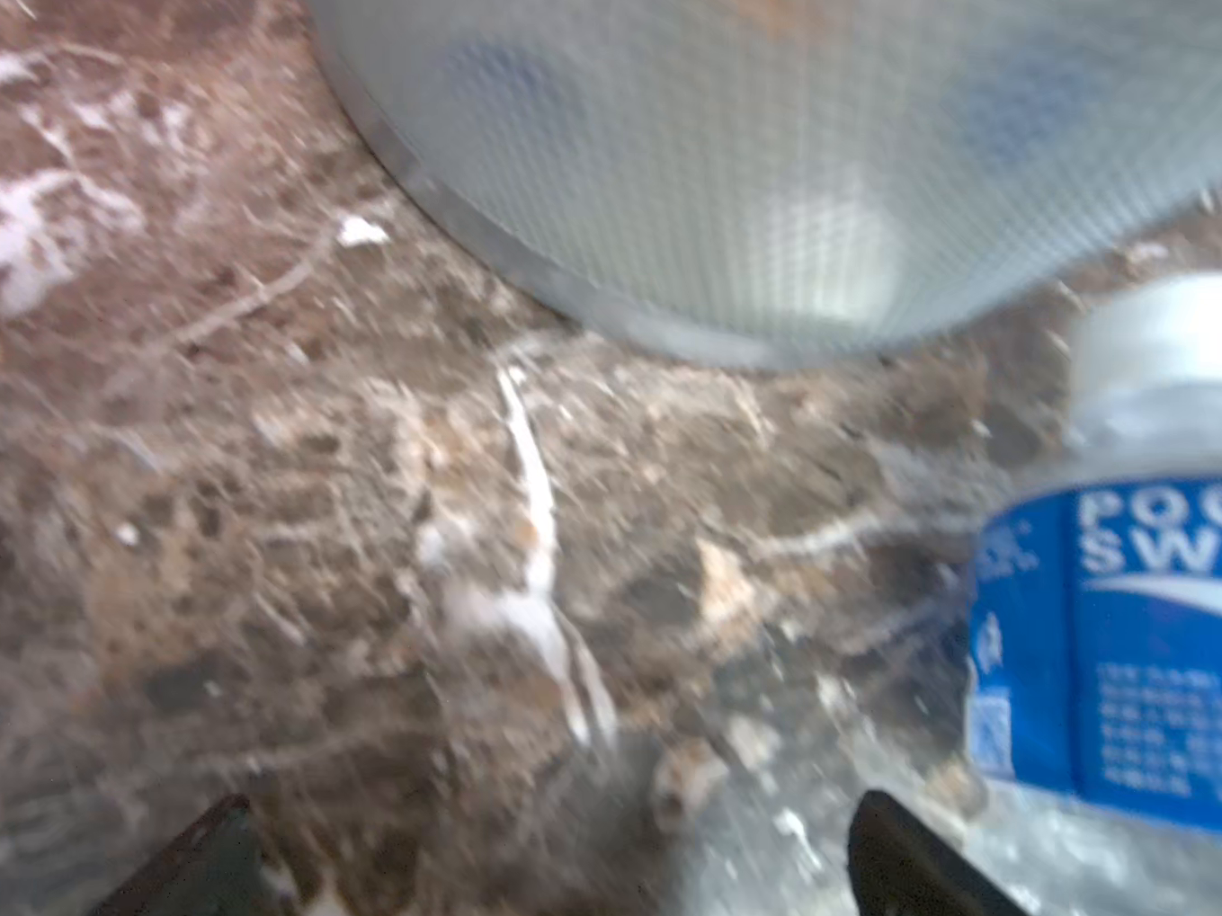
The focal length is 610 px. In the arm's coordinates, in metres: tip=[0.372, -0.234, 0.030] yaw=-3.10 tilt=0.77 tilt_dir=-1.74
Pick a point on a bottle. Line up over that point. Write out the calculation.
Bottle: at (1198, 631)
Going straight down, the gripper lands at: (525, 806)
Error right in the picture ≈ 0.086 m
Error up in the picture ≈ 0.026 m
Picture right, in the arm's axes = (cos(yaw), sin(yaw)) = (cos(-3.10), sin(-3.10)) = (-0.999, -0.042)
Picture up, in the arm's axes = (-sin(yaw), cos(yaw)) = (0.042, -0.999)
Move = error right · picture right + error up · picture up = 0.086 · (-0.999, -0.042) + 0.026 · (0.042, -0.999) = (-0.085, -0.030) m
Goal = tip + move = (0.372, -0.234) + (-0.085, -0.030) = (0.287, -0.264) m
Distance to move = √((-0.085)² + (-0.030)²) = 0.090 m
Lined up already (within 0.02 m)? 0.090 ≥ 0.02, so no
